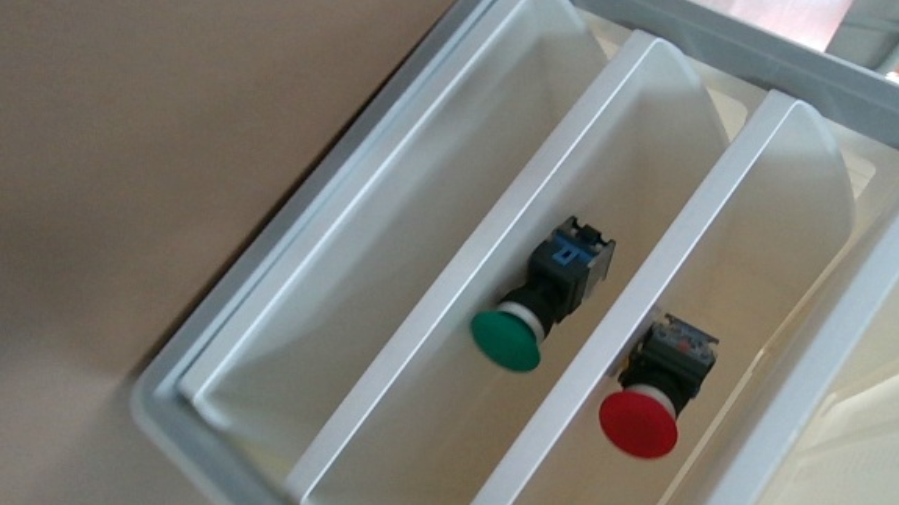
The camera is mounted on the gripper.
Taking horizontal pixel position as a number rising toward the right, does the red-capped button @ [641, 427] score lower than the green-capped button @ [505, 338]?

no

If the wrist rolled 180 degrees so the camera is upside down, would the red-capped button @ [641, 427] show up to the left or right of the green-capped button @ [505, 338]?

left

